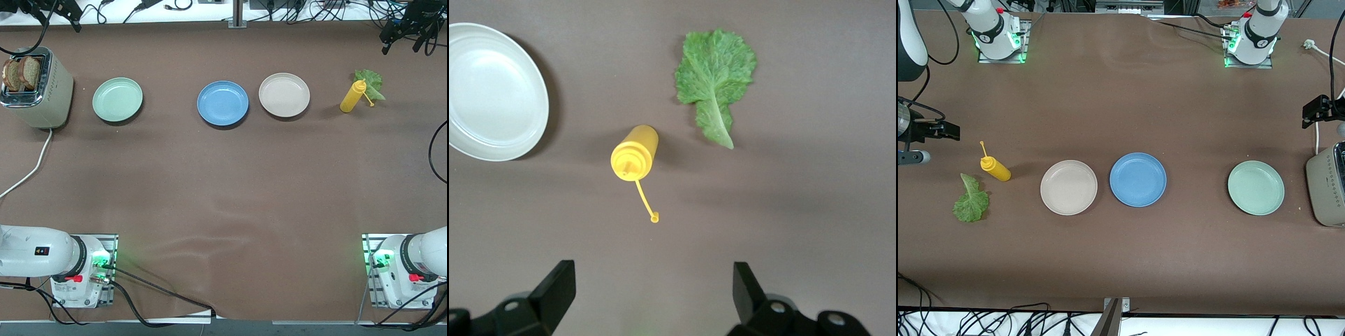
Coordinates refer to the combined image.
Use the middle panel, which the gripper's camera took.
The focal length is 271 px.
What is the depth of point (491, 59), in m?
0.40
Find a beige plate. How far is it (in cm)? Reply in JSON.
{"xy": [495, 91], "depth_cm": 41.7}
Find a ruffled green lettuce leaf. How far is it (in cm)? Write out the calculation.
Position in the image: (716, 71)
Endpoints: (699, 127), (726, 31)
Apparent size = sqrt((726 - 699)^2 + (127 - 31)^2) = 100 px
Physical size: about 14.0 cm
Distance from the camera = focal length * physical size / apparent size = 271 * 14.0 / 100 = 37.9 cm
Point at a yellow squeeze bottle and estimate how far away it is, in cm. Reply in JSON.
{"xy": [634, 152], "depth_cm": 30.0}
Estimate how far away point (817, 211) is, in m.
0.48
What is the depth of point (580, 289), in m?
0.54
